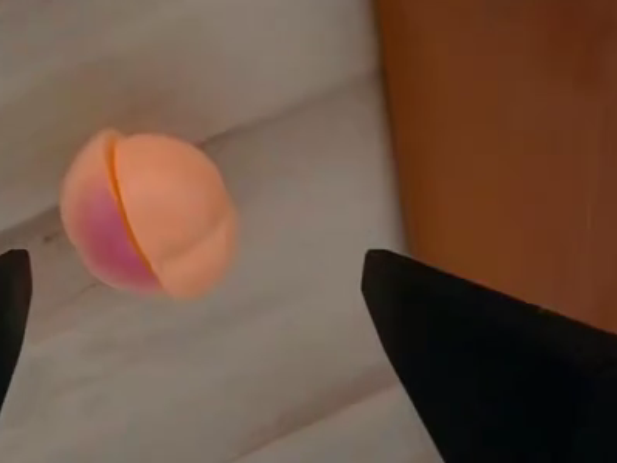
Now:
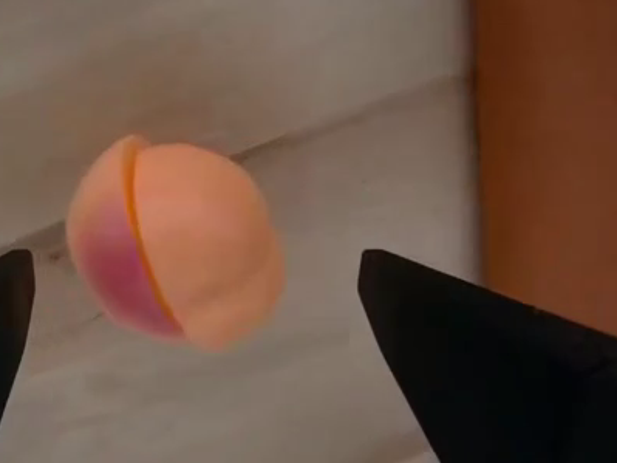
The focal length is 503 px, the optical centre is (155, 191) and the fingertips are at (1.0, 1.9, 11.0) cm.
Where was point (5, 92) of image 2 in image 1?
[1, 100]
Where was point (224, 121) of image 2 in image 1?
[183, 116]
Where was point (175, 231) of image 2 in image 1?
[151, 203]
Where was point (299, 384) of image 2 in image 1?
[263, 340]
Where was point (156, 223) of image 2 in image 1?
[137, 198]
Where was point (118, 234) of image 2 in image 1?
[105, 208]
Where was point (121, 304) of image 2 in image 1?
[110, 267]
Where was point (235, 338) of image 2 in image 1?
[204, 289]
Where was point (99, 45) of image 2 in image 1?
[79, 58]
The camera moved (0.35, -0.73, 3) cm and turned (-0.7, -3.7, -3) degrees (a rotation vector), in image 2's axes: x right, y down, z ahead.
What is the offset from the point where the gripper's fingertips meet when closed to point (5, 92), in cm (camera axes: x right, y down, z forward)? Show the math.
In image 1: (1, 100)
Lens distortion: small
With the camera's turn undone = (1, 100) rotated by (0.7, 3.7, 3) degrees = (41, 88)
Parallax in x = 41 - 5 = 36 px
Pixels from centre = 41 - 155 = -114 px
Depth = (focal length * move right - pixels from centre * move ahead) / parallax = (503 * 0.35 - (-114) * 3) / 36 = (176.05 - (-342)) / 36 = 518.05 / 36 = 14.4 cm
Right of the camera = (x - centre x) * depth / focal length = (5 - 155) * 14.4 / 503 = -4.3 cm
Down from the camera = (y - centre y) * depth / focal length = (92 - 191) * 14.4 / 503 = -2.8 cm
Offset = (right, down, depth) - fingertips = (-4.3, -2.8, 14.4) - (1.0, 1.9, 11.0) = (-5.3, -4.7, 3.4) cm
If I closed now, would that point be between the fingertips? no
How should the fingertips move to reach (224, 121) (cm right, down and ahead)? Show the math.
In image 1: (183, 116)
Lens distortion: small
With the camera's turn undone = (183, 116) rotated by (0.7, 3.7, 3) degrees = (220, 112)
Parallax in y = 112 - 121 = -9 px, too small to triangulate
Depth by eye ≈ 14.8 cm
Right of the camera = (x - centre x) * depth / focal length = (224 - 155) * 14.8 / 503 = 2.0 cm
Down from the camera = (y - centre y) * depth / focal length = (121 - 191) * 14.8 / 503 = -2.1 cm
Offset = (right, down, depth) - fingertips = (2.0, -2.1, 14.8) - (1.0, 1.9, 11.0) = (1.0, -4.0, 3.8) cm
If I closed now, would that point be between the fingertips? no
